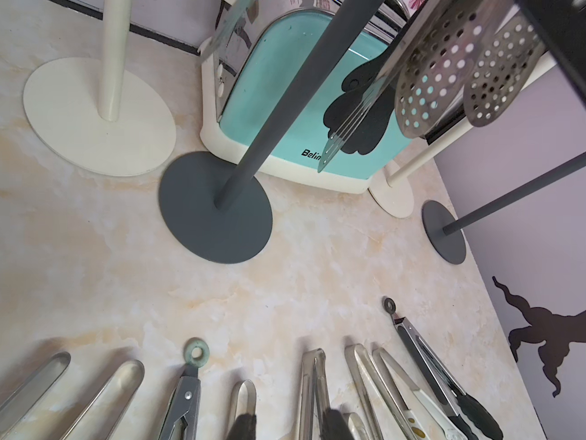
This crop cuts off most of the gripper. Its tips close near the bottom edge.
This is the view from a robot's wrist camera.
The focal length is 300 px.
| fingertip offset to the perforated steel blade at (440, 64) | right by 7.3 cm; up by 10.1 cm; forward by 10.3 cm |
